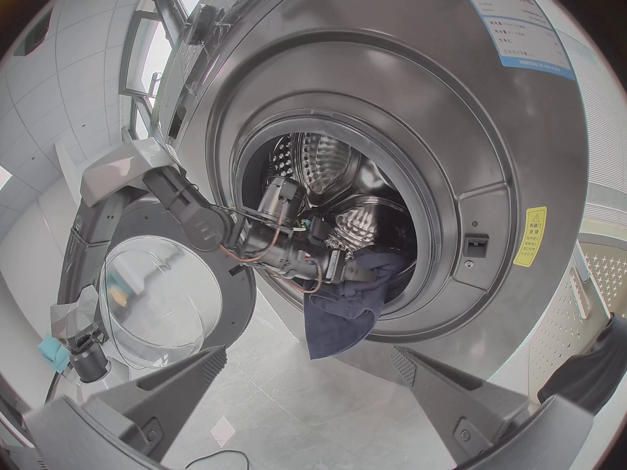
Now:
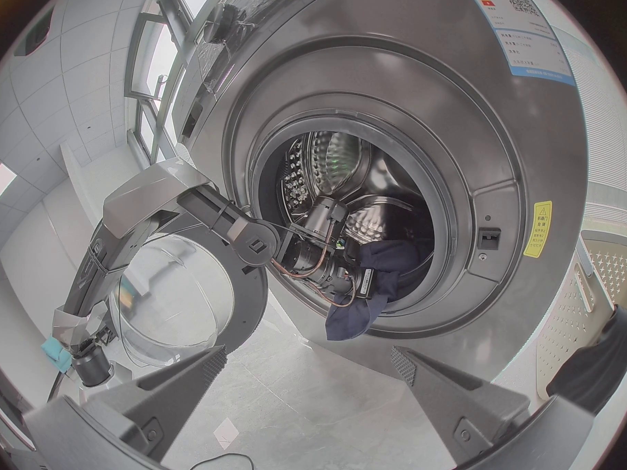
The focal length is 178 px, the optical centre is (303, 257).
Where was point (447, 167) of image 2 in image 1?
[431, 169]
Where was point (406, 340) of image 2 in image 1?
[392, 344]
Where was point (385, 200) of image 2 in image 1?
[376, 200]
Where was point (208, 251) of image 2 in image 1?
[195, 254]
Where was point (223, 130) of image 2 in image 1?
[206, 131]
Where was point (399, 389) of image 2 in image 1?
[388, 390]
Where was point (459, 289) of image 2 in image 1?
[444, 295]
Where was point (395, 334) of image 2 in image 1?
[382, 337]
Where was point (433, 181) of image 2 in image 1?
[415, 184]
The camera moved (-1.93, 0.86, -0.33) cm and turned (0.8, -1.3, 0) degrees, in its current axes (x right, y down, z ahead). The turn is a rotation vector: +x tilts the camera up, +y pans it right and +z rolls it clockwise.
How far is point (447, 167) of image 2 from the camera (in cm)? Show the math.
Match in image 1: (431, 169)
Lens distortion: too large to triangulate
Depth: about 11.5 cm
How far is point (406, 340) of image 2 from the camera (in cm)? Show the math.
Match in image 1: (392, 344)
Lens distortion: too large to triangulate
Depth: about 27.8 cm
